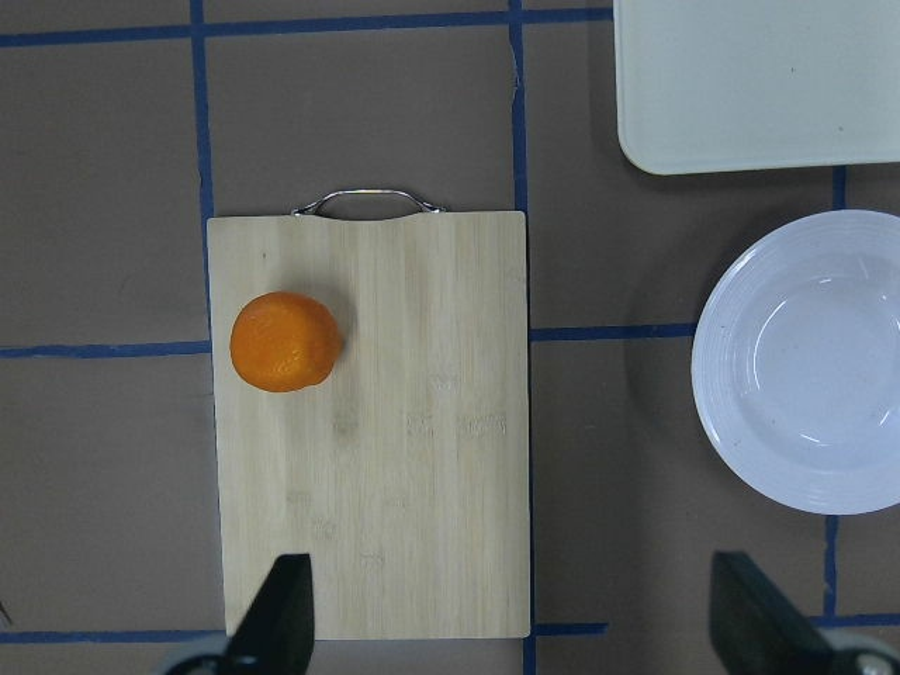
### Hey, the place where the round plate at (x=795, y=364) is: how would the orange at (x=286, y=336) have to move to get there, in the camera's left/right, up/down and forward/back?
0.378 meters right, then 0.022 meters down, then 0.063 meters forward

### Can you tell me if the orange at (x=286, y=336) is too wide for a gripper that opens to 0.11 meters?
No

